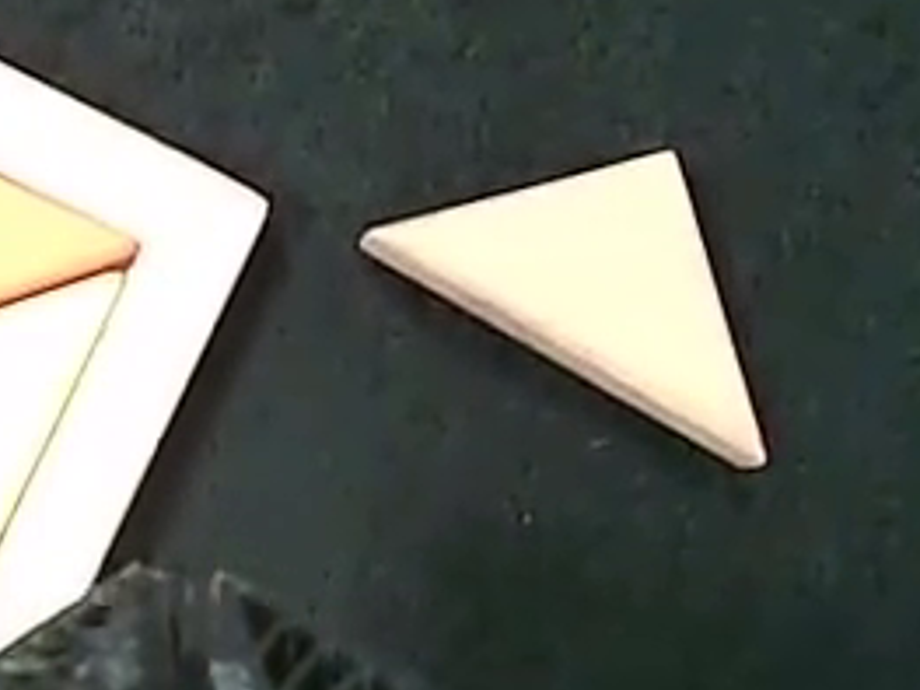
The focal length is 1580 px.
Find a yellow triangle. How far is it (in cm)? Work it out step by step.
Pixel: (585, 264)
Endpoints: (557, 360), (674, 156)
Apparent size = sqrt((674 - 557)**2 + (360 - 156)**2) = 235 px
Real size ~ 2.5 cm
Depth = focal length * real size / apparent size = 1580 * 2.5 / 235 = 16.8 cm
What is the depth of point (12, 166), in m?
0.166
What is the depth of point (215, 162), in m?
0.174
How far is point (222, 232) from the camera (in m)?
0.168
